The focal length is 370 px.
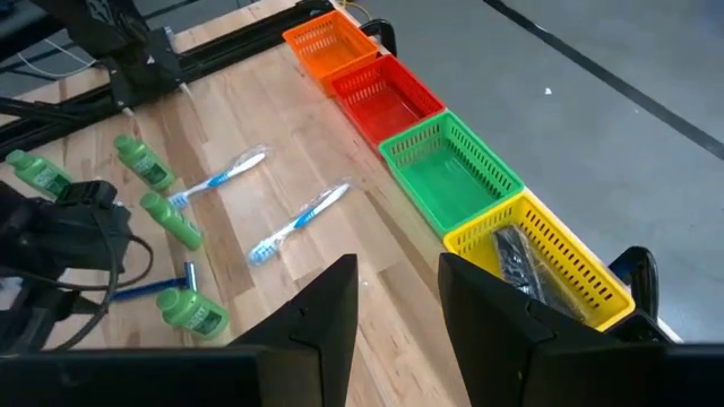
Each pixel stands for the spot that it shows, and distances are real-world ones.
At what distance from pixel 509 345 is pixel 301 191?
0.47m

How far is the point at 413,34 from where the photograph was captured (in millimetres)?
2087

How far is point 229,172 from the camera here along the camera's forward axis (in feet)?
1.78

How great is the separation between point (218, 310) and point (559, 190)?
53.72 inches

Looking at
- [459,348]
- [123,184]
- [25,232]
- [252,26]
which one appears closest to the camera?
[459,348]

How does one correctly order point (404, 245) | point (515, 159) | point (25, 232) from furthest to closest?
point (515, 159) > point (404, 245) > point (25, 232)

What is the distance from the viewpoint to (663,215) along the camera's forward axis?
4.281 feet

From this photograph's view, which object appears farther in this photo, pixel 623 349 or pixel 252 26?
pixel 252 26

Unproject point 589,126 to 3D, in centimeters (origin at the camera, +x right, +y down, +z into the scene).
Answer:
(95.4, -33.4, 157.0)

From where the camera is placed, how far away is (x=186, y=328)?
14.36 inches

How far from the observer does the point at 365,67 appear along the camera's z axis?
56.4 centimetres

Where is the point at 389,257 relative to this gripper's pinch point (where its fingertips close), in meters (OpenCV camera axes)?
(0.015, 0.047, 0.337)

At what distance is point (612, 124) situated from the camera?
61.39 inches

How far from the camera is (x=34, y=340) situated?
306 mm

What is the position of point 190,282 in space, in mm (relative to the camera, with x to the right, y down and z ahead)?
(-223, 98, 455)

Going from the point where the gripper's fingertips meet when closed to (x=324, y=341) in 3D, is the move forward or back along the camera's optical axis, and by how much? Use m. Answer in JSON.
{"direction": "back", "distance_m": 0.050}

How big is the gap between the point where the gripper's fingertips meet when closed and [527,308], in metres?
0.04

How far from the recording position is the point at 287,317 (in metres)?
0.07

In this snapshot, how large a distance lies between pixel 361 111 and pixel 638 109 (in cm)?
158.7

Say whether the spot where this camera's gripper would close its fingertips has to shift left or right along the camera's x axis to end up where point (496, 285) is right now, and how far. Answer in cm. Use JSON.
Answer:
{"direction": "right", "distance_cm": 1.8}

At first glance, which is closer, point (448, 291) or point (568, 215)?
point (448, 291)

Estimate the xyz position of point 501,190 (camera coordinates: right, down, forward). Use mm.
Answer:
(164, -16, 451)

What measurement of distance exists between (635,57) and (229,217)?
6.862ft

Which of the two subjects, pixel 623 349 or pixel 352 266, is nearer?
pixel 623 349

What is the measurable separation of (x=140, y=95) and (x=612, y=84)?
74.71 inches

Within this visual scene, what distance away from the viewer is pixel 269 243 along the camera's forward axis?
470 mm

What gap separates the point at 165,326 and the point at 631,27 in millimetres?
2426
